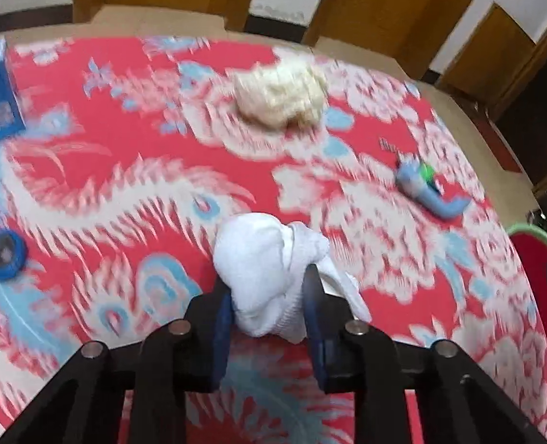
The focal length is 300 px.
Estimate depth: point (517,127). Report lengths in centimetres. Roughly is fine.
That's 187 centimetres.
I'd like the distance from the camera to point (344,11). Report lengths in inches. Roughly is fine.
That's 60 inches.
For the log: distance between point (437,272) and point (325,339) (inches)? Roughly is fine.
Around 6 inches, point to point.
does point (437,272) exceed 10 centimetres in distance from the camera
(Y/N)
Y
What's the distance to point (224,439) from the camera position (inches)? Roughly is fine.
That's 4 inches.
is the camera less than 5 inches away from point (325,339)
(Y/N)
Y
